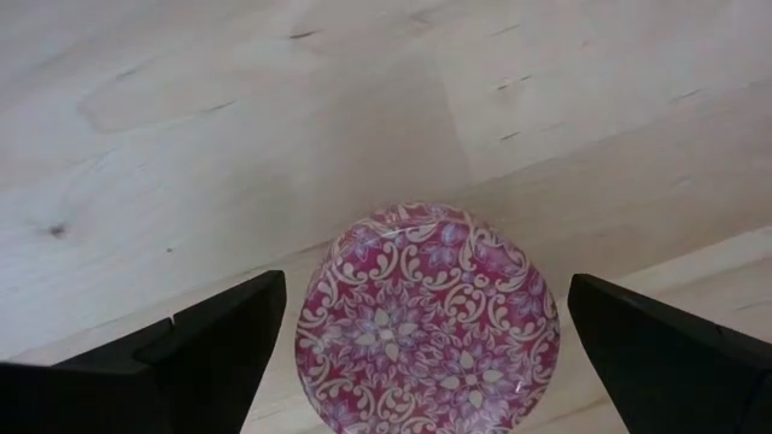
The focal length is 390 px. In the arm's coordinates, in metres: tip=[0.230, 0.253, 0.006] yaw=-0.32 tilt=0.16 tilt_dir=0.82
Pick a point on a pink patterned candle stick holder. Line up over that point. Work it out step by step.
Pink patterned candle stick holder: at (430, 320)
Spot straight below the gripper: (425, 288)
Offset right in the image ≈ -0.003 m
Offset up in the image ≈ 0.002 m
Image right, in the arm's axes = (cos(yaw), sin(yaw)) = (cos(-0.32), sin(-0.32)) = (0.949, -0.315)
Image up, in the arm's axes = (-sin(yaw), cos(yaw)) = (0.315, 0.949)
Move = offset right * image right + offset up * image up = -0.003 * (0.949, -0.315) + 0.002 * (0.315, 0.949) = (-0.002, 0.003) m
Goal = tip + move = (0.230, 0.253) + (-0.002, 0.003) = (0.228, 0.256) m
Length of the move = sqrt((-0.002)^2 + 0.003^2) = 0.004 m
Lined up before the move (within 0.02 m)? 0.004 < 0.02, so yes
